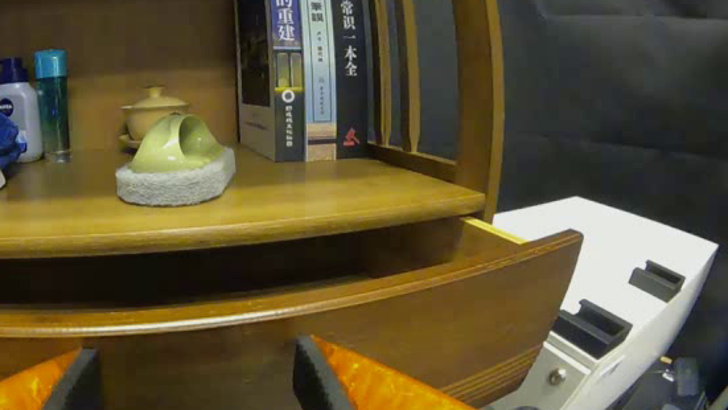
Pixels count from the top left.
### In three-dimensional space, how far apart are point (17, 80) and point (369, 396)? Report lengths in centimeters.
50.3 cm.

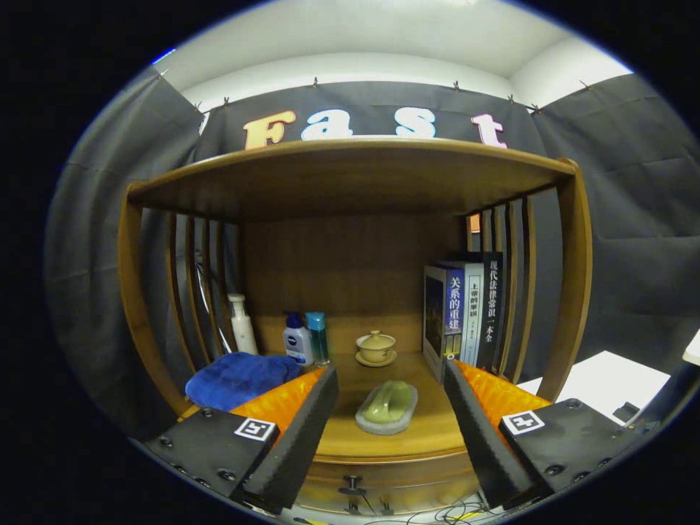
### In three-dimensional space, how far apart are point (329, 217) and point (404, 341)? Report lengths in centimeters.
38.6 cm.

